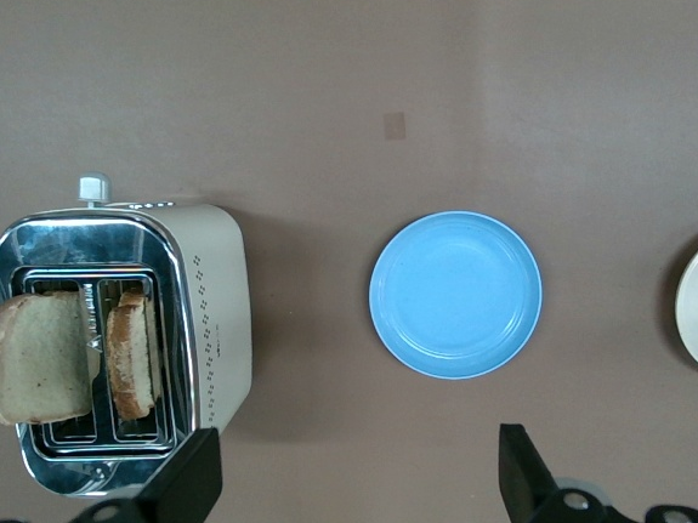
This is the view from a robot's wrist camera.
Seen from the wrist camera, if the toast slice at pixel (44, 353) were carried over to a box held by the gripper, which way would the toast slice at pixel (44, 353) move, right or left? right
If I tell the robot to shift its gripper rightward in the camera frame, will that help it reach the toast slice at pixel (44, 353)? no
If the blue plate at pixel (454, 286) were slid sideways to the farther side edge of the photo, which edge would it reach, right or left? left
